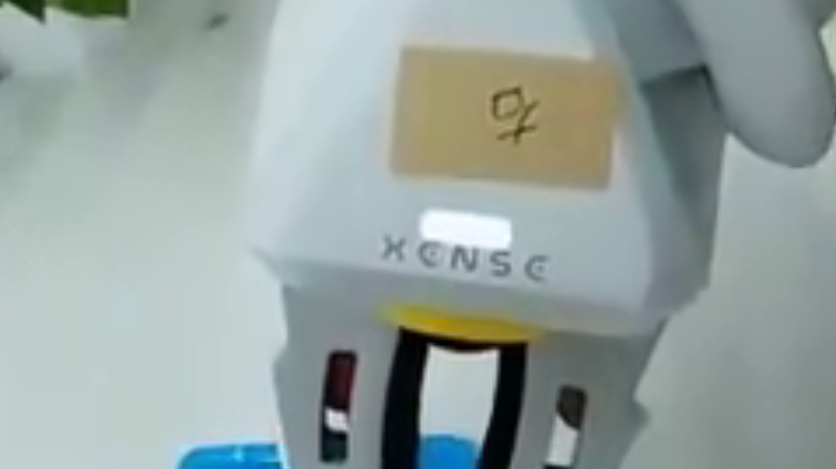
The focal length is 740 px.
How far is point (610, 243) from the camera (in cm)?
8.4
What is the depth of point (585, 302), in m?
0.09
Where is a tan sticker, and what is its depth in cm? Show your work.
Pixel: (480, 113)
Edge pixels: (398, 111), (618, 125)
Apparent span = sqrt((618 - 398)**2 + (125 - 111)**2) = 220 px
True span ~ 2.6 cm
Depth = focal length * true span / apparent span = 740 * 2.6 / 220 = 8.7 cm
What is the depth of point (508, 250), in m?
0.09
